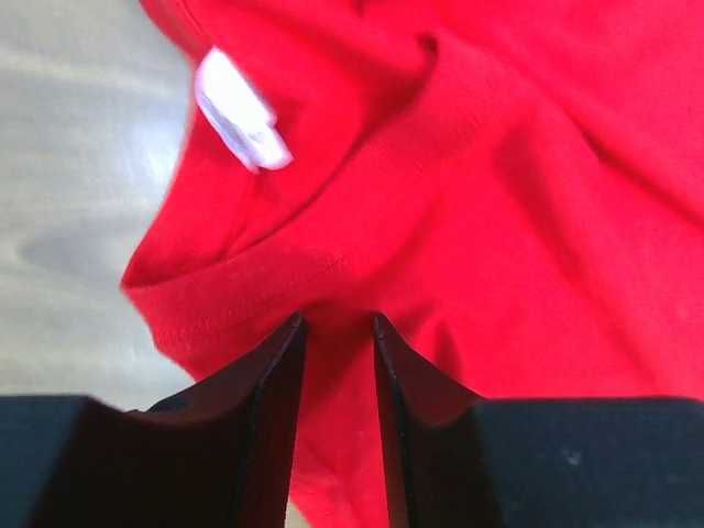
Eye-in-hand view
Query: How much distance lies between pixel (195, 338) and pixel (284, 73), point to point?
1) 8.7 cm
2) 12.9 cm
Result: 1
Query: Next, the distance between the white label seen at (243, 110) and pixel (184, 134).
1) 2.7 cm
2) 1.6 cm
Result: 1
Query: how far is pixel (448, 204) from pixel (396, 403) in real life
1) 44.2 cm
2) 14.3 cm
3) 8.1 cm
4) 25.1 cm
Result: 3
